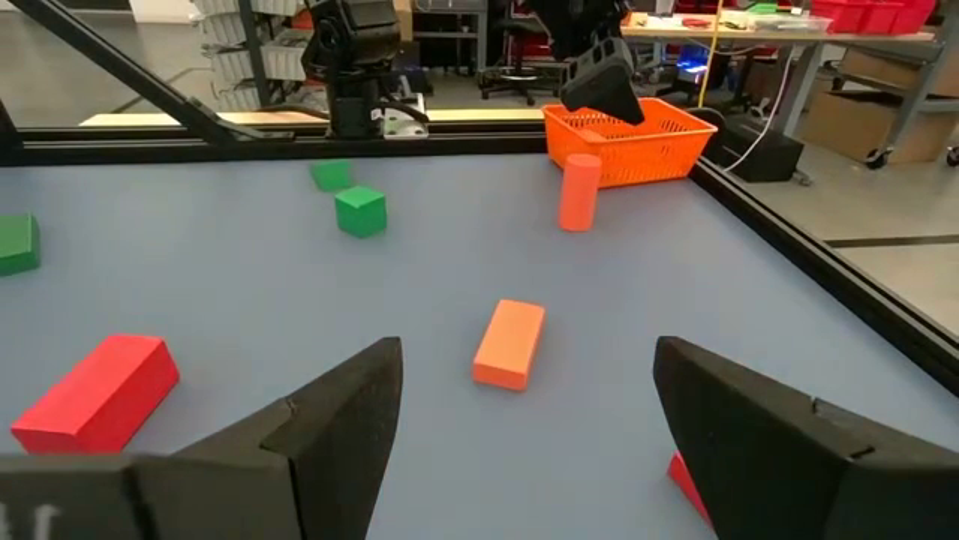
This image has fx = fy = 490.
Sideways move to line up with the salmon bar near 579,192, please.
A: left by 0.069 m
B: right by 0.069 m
B: right by 0.069 m
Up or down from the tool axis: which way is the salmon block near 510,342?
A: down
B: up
A: down
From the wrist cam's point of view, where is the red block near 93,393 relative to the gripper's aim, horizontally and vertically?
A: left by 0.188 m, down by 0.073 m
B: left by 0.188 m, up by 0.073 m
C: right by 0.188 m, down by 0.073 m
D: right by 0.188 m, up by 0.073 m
A: left by 0.188 m, down by 0.073 m
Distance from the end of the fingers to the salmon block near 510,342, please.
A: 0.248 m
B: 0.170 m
B: 0.170 m
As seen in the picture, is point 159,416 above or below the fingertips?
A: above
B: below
B: below
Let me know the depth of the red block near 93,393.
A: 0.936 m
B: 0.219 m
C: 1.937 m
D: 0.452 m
B: 0.219 m
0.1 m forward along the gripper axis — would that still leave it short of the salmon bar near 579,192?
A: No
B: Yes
B: Yes
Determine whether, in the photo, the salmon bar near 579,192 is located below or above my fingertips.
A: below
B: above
B: above
